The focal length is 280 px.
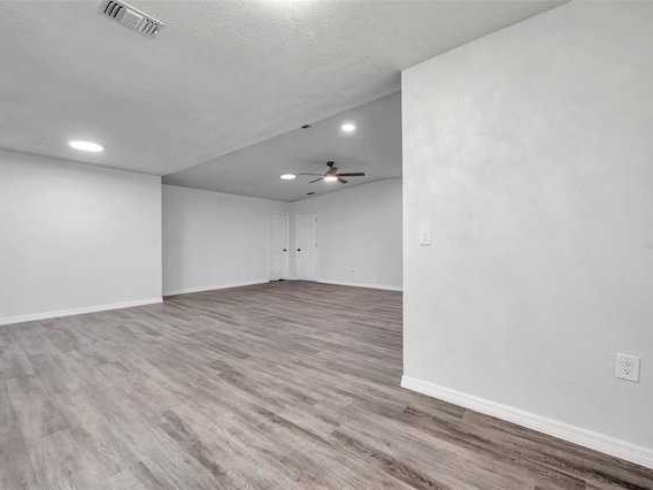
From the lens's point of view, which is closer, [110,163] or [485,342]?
[485,342]

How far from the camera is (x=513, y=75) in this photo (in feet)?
5.77

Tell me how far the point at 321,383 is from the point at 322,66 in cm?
248

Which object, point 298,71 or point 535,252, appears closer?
point 535,252

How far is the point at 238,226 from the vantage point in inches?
311

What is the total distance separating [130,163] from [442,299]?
515cm

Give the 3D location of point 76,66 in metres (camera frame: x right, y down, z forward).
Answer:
(-1.86, -1.33, 2.00)

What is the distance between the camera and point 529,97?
171 centimetres

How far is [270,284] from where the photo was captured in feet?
26.6

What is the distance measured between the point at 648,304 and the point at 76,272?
652 centimetres

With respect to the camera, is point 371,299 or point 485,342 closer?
point 485,342

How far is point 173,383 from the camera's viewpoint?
7.31ft

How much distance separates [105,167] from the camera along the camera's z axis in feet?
15.5

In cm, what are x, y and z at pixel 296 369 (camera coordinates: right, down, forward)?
(-28, 113, 250)

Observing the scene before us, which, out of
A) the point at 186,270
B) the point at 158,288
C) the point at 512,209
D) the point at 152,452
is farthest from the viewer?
the point at 186,270

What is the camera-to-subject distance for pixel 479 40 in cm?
186

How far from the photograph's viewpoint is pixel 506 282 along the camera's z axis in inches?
70.0

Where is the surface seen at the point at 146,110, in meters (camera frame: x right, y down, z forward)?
(-1.83, -1.36, 2.75)

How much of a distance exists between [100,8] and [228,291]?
6.10m

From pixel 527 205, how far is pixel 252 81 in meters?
2.23

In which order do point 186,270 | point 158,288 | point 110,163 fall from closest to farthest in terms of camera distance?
point 110,163 → point 158,288 → point 186,270

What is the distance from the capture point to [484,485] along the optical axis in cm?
130

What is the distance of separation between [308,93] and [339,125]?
127cm
